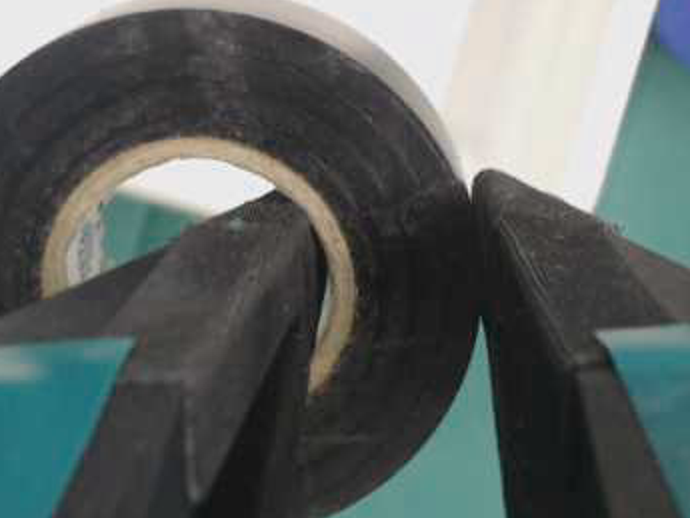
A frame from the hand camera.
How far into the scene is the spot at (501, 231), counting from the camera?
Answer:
12.6 centimeters
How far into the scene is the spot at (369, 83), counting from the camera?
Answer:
13.4 centimeters
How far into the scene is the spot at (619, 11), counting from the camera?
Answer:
30.2 centimeters
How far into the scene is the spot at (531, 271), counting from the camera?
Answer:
11.1 centimeters
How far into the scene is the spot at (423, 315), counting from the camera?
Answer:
14.5 centimeters
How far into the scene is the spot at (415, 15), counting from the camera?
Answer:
34.1 centimeters
